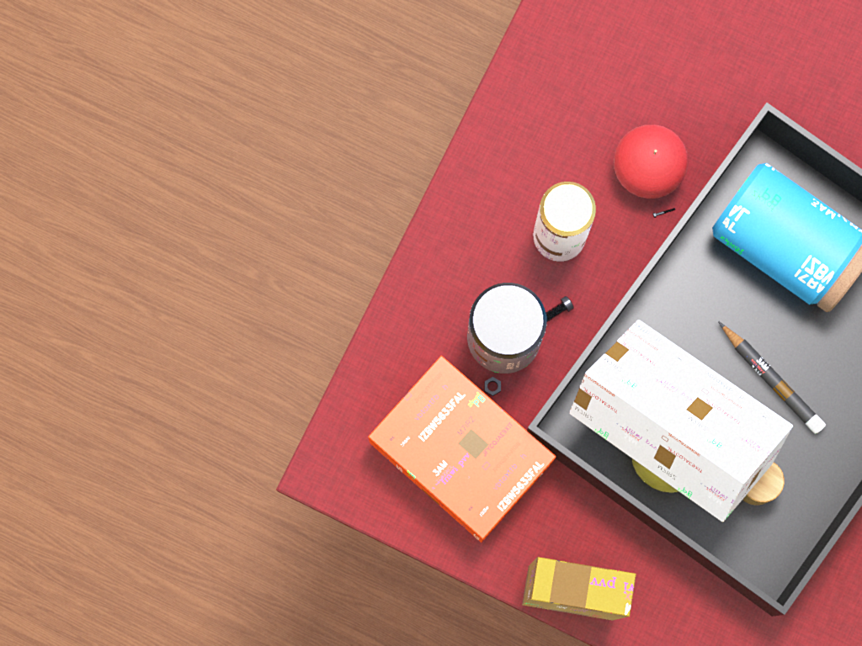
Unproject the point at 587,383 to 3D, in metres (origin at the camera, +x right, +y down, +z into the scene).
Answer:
(0.146, 0.056, 1.937)

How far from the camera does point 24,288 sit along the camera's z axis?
283.0cm

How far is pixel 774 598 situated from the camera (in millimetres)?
2044

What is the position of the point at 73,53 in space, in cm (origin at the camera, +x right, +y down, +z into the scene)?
(-49.5, -37.3, 288.3)

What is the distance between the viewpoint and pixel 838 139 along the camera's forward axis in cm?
212.2

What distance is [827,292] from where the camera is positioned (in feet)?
6.64

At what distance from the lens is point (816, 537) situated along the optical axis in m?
2.05

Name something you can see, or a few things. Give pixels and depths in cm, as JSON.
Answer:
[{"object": "marker", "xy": [774, 381], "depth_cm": 206.4}, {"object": "can", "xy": [506, 327], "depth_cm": 197.9}]

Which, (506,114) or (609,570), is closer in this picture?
(609,570)

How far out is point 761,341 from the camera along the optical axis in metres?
2.08

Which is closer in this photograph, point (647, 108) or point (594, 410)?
point (594, 410)

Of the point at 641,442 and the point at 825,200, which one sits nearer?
the point at 641,442

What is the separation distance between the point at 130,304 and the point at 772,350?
1057 millimetres

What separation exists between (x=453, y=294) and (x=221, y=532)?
806mm

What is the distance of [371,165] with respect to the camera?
112.52 inches

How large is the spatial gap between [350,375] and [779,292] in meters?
0.44

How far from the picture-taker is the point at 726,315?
2.09 m

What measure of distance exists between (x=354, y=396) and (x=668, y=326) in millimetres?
322
